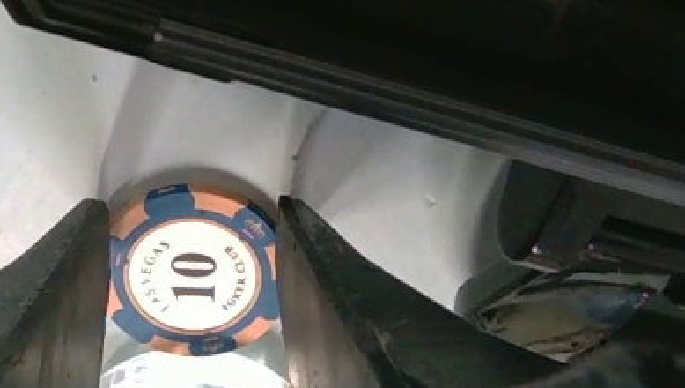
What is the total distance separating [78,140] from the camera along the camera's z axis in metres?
0.140

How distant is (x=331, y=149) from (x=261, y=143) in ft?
0.044

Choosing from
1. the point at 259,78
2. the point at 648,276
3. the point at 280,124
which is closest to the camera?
the point at 259,78

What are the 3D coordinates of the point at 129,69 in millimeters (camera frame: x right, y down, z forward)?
(-39, -23, 135)

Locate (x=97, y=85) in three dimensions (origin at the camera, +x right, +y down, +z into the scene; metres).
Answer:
(-0.046, -0.020, 0.135)

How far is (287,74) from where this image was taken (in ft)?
0.284

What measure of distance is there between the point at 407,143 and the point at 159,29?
0.075 m

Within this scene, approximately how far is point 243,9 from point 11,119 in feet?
0.232

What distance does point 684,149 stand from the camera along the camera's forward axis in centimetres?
10.2

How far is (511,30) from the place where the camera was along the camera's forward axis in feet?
0.323

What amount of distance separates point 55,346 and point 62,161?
6.3 centimetres

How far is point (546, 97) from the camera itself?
0.098 metres

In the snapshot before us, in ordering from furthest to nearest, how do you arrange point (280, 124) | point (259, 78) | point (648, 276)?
point (280, 124), point (648, 276), point (259, 78)

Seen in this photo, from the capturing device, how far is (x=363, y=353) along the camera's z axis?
0.260 feet

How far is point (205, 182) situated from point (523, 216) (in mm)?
62

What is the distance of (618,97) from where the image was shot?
0.336 ft

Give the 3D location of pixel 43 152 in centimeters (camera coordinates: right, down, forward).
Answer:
(-5.8, -0.8, 14.0)

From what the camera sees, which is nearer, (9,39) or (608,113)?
(608,113)

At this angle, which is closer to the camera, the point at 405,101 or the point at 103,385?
the point at 405,101

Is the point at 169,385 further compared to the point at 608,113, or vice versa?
the point at 169,385

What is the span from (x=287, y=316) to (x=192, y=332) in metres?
0.036

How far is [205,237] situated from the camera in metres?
0.149

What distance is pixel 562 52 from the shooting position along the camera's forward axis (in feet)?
0.330
